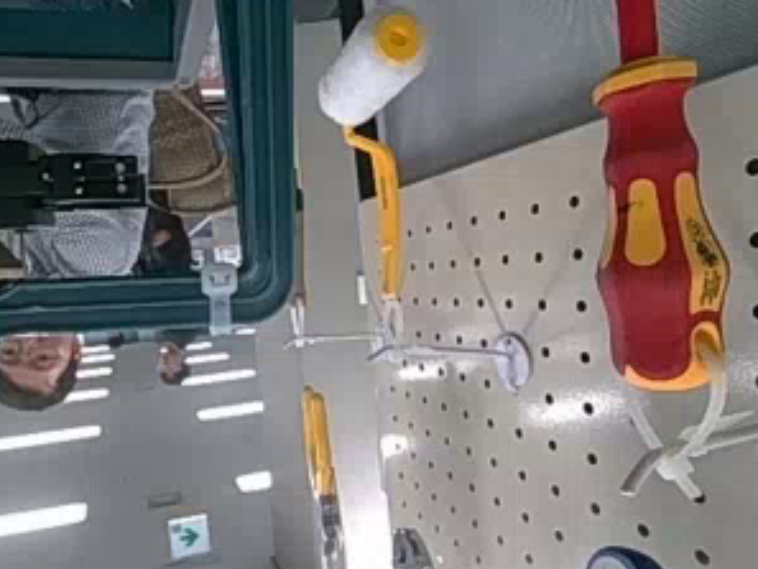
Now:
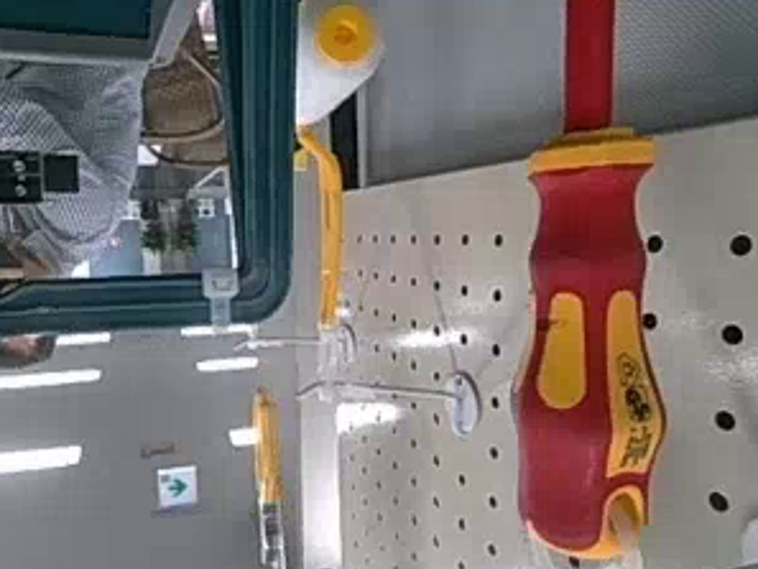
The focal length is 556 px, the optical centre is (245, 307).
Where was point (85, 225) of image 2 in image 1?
[102, 264]
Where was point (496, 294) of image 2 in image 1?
[537, 256]
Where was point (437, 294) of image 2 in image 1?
[478, 270]
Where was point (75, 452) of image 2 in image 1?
[80, 510]
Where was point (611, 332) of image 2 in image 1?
[679, 203]
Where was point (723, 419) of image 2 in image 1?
out of view
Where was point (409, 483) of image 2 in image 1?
[464, 454]
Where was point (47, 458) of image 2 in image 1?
[51, 517]
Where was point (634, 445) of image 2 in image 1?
[708, 285]
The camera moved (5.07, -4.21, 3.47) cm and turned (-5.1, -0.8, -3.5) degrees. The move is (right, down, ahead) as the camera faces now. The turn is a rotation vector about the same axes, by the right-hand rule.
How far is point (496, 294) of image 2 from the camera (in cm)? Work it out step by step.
Same point in image 1: (537, 256)
Lens distortion: small
Without the rotation = (537, 256) rotated by (5.1, 0.8, 3.5) degrees = (554, 224)
Disparity in y = 224 - 294 = -70 px
Pixels from centre = 224 - 307 = -83 px
Depth = (focal length * move down - pixels from centre * move ahead) / disparity = (556 * (-4.21) - (-83) * 3.47) / (-70) = (-2340.76 - (-288.01)) / (-70) = -2052.75 / (-70) = 29.3 cm
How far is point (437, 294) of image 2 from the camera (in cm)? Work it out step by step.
Same point in image 1: (478, 270)
Lens distortion: small
Without the rotation = (478, 270) rotated by (5.1, 0.8, 3.5) degrees = (493, 234)
Disparity in y = 234 - 294 = -60 px
Pixels from centre = 234 - 307 = -73 px
Depth = (focal length * move down - pixels from centre * move ahead) / disparity = (556 * (-4.21) - (-73) * 3.47) / (-60) = (-2340.76 - (-253.31)) / (-60) = -2087.45 / (-60) = 34.8 cm
